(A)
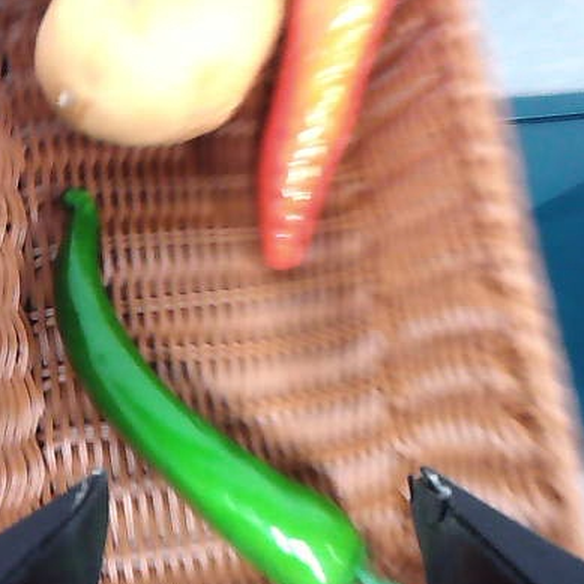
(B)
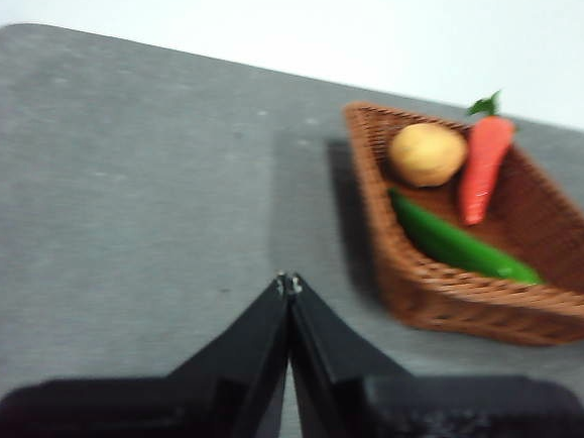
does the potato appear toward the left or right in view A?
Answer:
Left.
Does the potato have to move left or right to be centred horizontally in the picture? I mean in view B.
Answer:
Left.
